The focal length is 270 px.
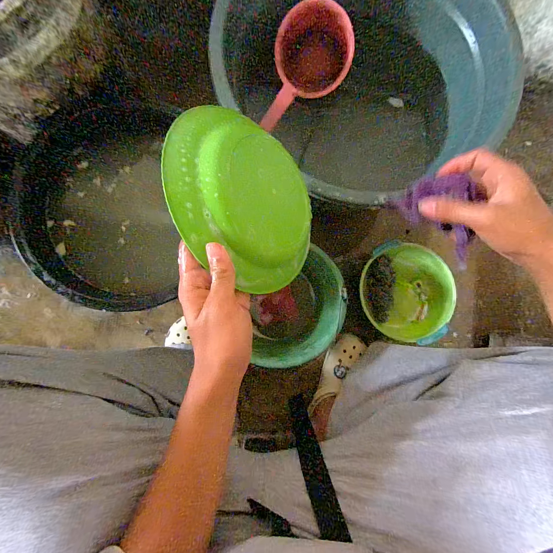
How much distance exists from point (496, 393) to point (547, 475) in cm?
8.0

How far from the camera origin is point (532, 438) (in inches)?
11.19

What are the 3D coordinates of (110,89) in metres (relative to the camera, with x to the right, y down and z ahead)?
(-0.280, -0.317, 0.459)

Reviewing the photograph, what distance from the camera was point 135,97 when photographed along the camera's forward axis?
489mm

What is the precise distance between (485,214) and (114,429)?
445 millimetres

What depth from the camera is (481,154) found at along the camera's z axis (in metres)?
0.308

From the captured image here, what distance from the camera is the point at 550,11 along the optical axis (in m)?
0.562

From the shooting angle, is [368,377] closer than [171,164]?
No

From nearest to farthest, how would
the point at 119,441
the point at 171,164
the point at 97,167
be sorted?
the point at 171,164
the point at 119,441
the point at 97,167

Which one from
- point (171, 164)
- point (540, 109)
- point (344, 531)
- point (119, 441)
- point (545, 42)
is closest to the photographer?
point (171, 164)

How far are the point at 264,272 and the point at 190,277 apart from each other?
8.5 cm

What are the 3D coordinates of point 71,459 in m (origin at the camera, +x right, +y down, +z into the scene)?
(-0.192, 0.172, 0.255)

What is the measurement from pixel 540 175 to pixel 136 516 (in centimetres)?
125.3

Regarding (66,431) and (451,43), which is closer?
(66,431)

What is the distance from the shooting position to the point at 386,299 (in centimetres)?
61.1

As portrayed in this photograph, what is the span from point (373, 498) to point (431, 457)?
84 millimetres

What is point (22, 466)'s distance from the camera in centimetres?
22.6

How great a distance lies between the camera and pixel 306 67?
514 mm

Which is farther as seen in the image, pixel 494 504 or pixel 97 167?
pixel 97 167

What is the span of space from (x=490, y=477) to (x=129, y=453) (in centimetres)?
38.9

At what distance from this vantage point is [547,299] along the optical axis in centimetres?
28.1

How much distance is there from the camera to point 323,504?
0.333 meters

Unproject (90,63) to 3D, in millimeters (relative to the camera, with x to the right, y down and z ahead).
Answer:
(-291, -333, 424)
